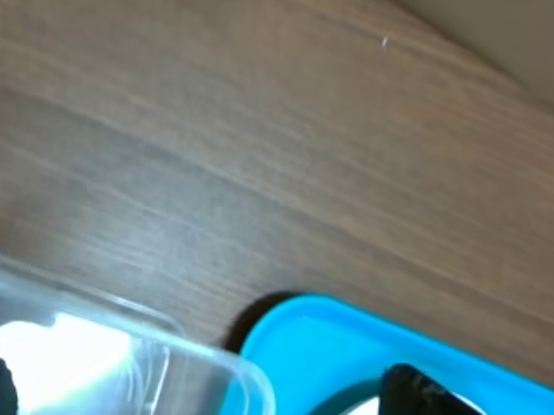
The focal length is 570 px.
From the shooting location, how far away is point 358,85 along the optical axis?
1.273 feet

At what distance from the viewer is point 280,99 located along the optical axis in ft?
1.181

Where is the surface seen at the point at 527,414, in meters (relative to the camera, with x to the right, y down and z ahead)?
(0.176, 0.148, 0.435)

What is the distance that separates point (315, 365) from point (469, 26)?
25.7cm

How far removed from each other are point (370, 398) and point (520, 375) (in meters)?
0.116

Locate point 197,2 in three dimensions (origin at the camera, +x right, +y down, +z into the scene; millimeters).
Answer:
(-49, -125, 336)

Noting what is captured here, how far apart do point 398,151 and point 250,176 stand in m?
0.113

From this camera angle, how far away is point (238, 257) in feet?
1.117

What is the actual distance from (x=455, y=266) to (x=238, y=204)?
171 mm

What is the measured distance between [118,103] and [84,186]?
5.2 cm

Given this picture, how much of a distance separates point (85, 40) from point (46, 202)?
0.308ft

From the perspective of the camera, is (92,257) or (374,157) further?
(374,157)

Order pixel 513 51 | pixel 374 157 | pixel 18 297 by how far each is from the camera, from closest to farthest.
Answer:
pixel 18 297 → pixel 374 157 → pixel 513 51

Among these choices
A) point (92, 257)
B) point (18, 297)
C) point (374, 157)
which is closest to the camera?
point (18, 297)

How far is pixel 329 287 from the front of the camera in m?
0.369

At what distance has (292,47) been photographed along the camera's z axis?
1.201ft

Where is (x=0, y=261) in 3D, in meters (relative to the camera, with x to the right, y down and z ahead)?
(-0.143, 0.028, 0.276)

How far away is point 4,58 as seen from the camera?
0.283 metres

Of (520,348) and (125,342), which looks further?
(520,348)

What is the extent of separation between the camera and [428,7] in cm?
40.6

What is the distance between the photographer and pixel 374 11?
0.397 m

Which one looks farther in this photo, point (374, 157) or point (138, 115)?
point (374, 157)

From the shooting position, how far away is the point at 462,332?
1.370 feet
